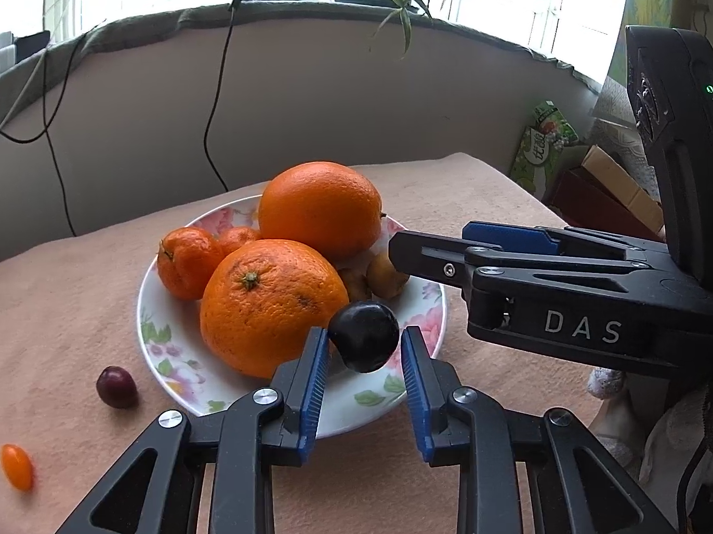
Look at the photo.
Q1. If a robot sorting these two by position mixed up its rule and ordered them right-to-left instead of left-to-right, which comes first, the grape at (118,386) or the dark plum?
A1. the dark plum

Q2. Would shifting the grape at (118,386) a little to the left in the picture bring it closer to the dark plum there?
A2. no

